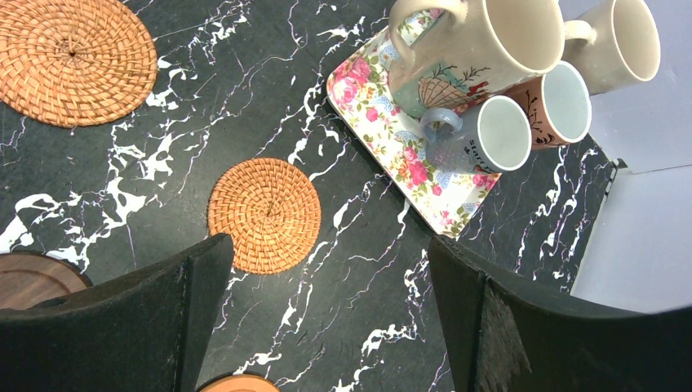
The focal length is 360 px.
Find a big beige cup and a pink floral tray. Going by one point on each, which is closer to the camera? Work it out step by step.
Big beige cup: at (614, 42), depth: about 32.6 cm
Pink floral tray: at (445, 195), depth: about 39.5 cm
Compare the depths: 32.6 < 39.5
Closer: big beige cup
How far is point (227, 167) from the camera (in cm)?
29.4
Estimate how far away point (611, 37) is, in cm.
32.6
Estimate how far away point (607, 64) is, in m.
0.339
